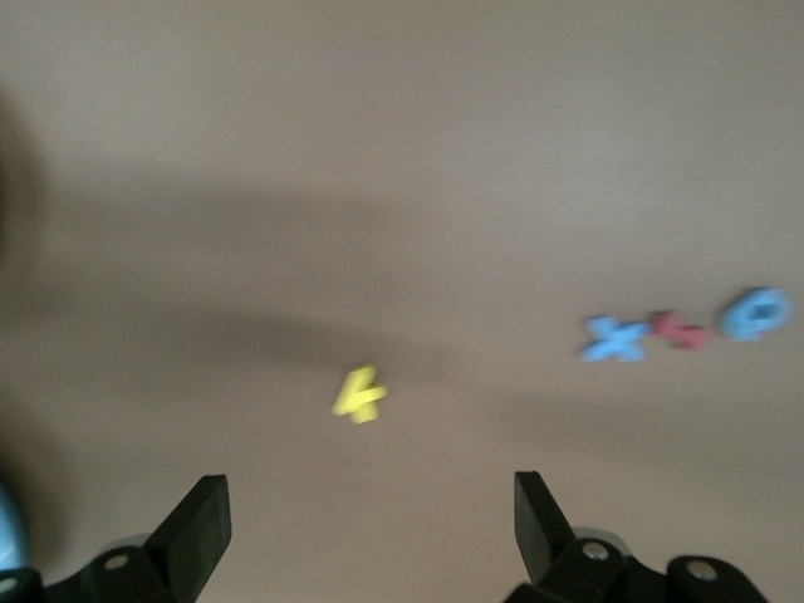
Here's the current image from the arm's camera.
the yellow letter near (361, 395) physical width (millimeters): 25
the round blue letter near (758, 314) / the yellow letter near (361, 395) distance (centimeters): 25.4
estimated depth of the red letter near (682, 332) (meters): 0.305
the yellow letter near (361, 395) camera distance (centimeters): 31.5
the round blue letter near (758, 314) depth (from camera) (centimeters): 30.0
